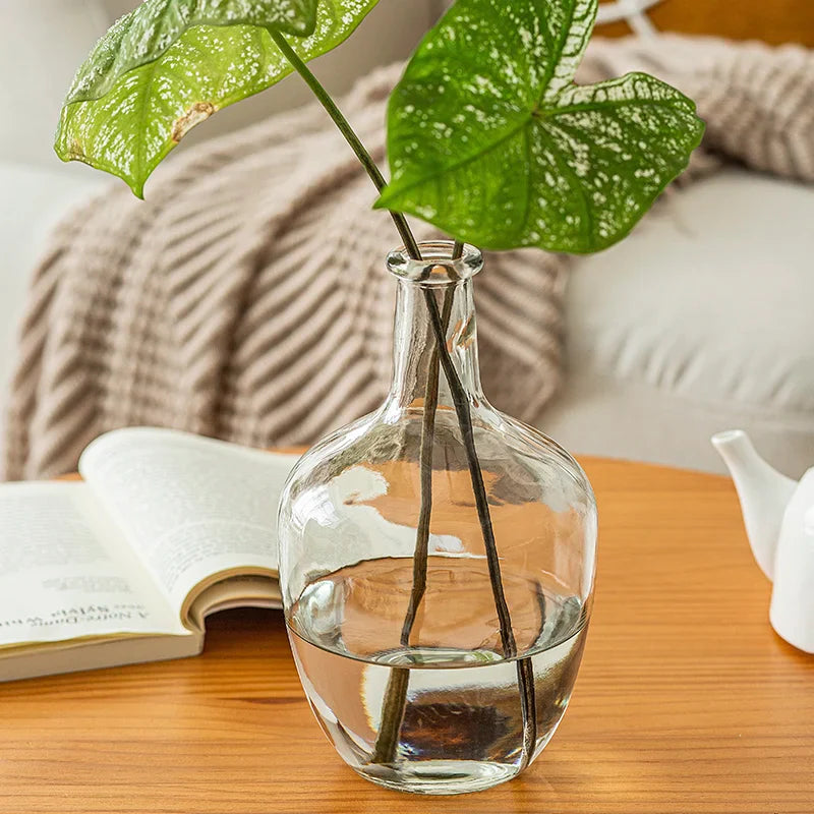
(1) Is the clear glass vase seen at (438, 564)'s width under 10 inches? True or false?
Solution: true
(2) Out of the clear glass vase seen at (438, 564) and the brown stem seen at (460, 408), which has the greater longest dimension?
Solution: the brown stem
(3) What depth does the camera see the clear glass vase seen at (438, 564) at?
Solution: 31.9 inches
